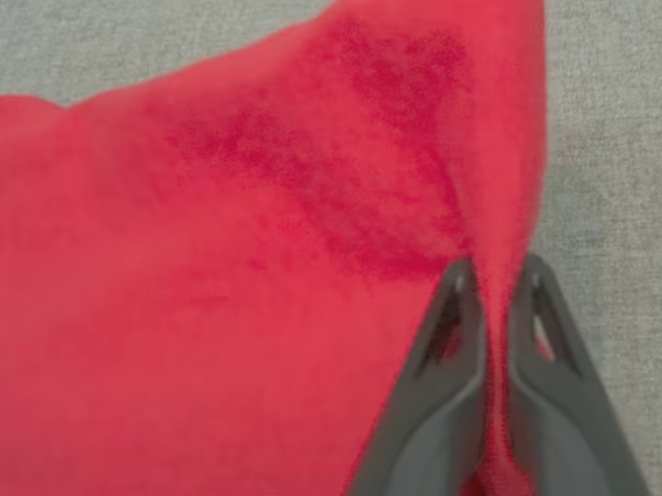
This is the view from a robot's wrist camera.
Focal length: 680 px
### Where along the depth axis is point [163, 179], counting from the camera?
17.1cm.

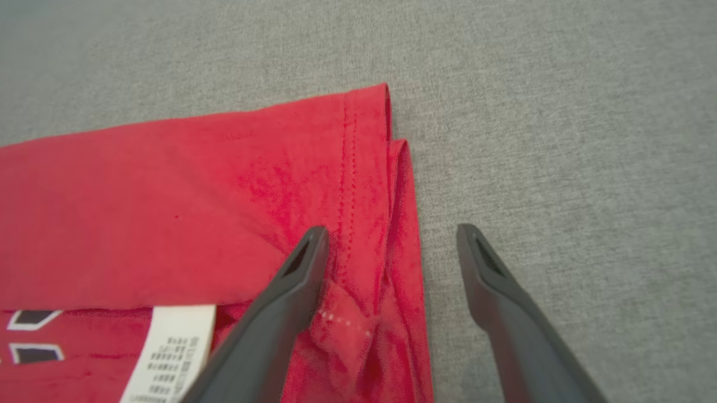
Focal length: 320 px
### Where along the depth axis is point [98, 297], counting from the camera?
12.3cm.

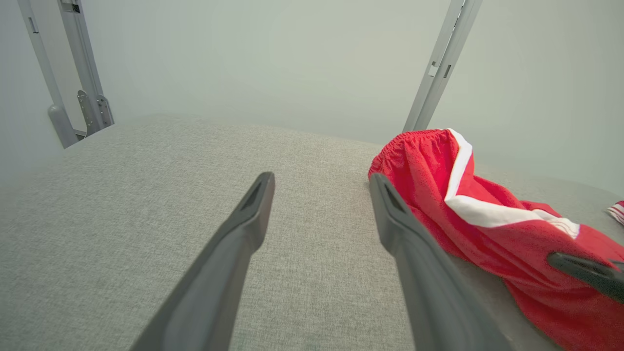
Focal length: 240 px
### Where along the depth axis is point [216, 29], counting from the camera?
63.4cm.

